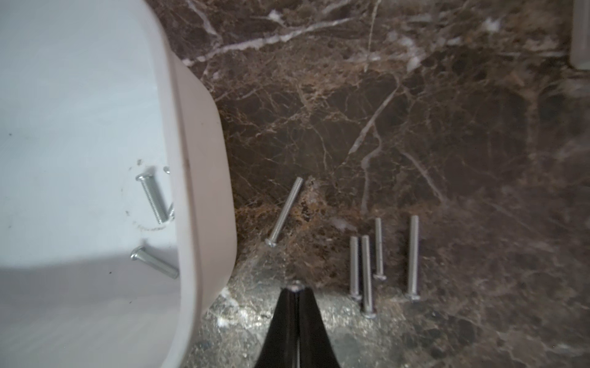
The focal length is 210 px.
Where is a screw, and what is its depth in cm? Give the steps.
Pixel: (271, 240)
Opposite edges: (269, 245), (302, 178)
Size in the image = sqrt((302 - 269)**2 + (245 - 178)**2) = 75 px
Actual size ~ 4.4 cm
Distance from the camera = focal length * actual size / size in the image = 210 * 4.4 / 75 = 12.3 cm
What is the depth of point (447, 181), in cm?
11.8
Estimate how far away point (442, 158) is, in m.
0.12
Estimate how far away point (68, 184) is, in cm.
15.5
